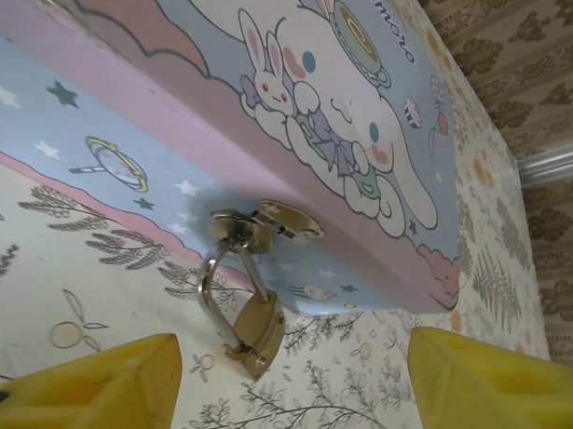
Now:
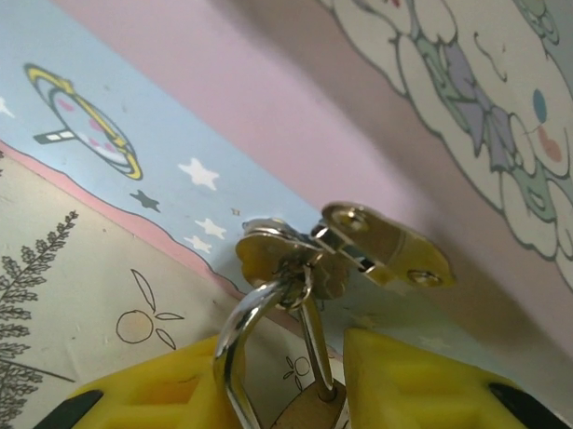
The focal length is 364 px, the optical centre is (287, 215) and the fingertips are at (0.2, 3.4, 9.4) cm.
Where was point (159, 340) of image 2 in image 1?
[86, 344]
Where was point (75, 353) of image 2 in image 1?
[15, 356]
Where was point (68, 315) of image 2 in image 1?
[9, 328]
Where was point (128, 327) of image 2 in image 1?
[59, 335]
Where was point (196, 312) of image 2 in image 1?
[118, 321]
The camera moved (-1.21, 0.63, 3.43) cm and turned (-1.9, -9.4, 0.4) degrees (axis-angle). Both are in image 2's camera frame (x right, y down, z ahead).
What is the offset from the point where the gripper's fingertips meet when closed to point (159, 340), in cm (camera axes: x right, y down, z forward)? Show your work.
Match in image 1: (86, 344)
Lens distortion: small
With the camera's turn undone = (86, 344) rotated by (1.9, 9.4, -0.4) degrees = (160, 323)
Parallax in y = 323 - 340 = -17 px
Pixels from centre = 323 - 215 = 108 px
Depth = (focal length * move down - pixels from centre * move ahead) / parallax = (364 * 0.63 - 108 * 3.43) / (-17) = (229.32 - 370.44) / (-17) = -141.12 / (-17) = 8.3 cm
Right of the camera = (x - centre x) * depth / focal length = (159 - 287) * 8.3 / 364 = -2.9 cm
Down from the camera = (y - centre y) * depth / focal length = (340 - 215) * 8.3 / 364 = 2.9 cm
Offset = (right, down, depth) - fingertips = (-2.9, 2.9, 8.3) - (0.2, 3.4, 9.4) = (-3.1, -0.5, -1.1) cm
Would the fingertips close on that exact spot? maybe
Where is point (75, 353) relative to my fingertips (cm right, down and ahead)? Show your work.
Match in image 1: (15, 356)
Lens distortion: small, but the shift is too small to rely on once the turn is undone
Estimated depth: about 7.9 cm
Right of the camera = (x - centre x) * depth / focal length = (75 - 287) * 7.9 / 364 = -4.6 cm
Down from the camera = (y - centre y) * depth / focal length = (353 - 215) * 7.9 / 364 = 3.0 cm
Offset = (right, down, depth) - fingertips = (-4.6, 3.0, 7.9) - (0.2, 3.4, 9.4) = (-4.8, -0.4, -1.5) cm
Would the fingertips close on that exact spot? maybe
